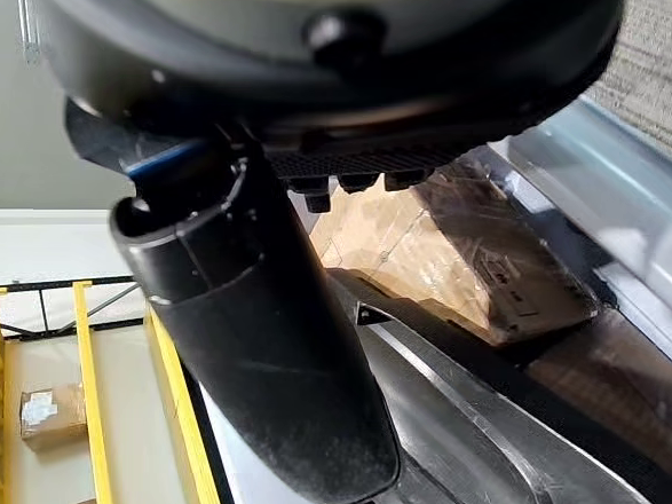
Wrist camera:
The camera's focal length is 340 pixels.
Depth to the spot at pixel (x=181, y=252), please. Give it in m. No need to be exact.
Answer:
Approx. 0.05 m.
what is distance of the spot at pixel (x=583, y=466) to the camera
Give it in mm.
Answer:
Approx. 149 mm.
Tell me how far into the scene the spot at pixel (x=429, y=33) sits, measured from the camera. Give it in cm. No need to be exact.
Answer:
Approx. 4 cm.
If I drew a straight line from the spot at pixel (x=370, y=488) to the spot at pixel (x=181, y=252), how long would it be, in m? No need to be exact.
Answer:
Approx. 0.08 m.
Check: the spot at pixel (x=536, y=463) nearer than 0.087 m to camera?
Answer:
No.
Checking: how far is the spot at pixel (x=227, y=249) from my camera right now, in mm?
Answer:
Approx. 55 mm.
